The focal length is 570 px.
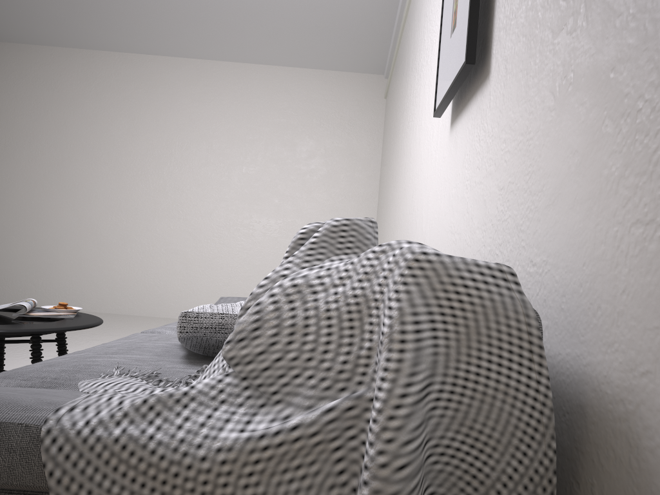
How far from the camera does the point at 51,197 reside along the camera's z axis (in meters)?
6.98

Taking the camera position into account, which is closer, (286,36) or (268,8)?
(268,8)

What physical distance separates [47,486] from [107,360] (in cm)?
70

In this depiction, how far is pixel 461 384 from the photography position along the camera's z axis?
77 cm

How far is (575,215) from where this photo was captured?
930mm

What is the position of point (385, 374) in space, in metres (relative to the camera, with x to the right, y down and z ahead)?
(0.04, 0.16, 0.71)

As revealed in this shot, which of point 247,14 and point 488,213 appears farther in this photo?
point 247,14

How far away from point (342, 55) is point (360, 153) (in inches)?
46.0

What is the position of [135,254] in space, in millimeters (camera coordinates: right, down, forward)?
(-2649, 75, 6966)

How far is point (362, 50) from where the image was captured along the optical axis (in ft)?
21.0

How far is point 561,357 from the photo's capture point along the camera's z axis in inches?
36.9

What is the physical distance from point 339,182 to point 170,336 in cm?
515

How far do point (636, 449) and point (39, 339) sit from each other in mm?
2057

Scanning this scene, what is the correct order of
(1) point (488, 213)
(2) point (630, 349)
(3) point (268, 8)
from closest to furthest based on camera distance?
(2) point (630, 349) → (1) point (488, 213) → (3) point (268, 8)

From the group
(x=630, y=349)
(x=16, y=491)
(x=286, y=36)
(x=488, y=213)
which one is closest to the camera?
(x=630, y=349)

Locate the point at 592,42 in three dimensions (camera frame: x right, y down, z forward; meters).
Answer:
(0.38, -0.33, 0.92)

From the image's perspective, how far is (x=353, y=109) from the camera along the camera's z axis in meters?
7.09

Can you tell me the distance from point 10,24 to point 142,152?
6.38 feet

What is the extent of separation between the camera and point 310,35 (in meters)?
6.10

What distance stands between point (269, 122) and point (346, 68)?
1.16 m

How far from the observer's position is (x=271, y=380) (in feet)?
2.73

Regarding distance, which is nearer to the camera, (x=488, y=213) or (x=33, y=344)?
(x=488, y=213)

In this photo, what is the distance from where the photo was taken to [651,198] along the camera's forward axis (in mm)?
701
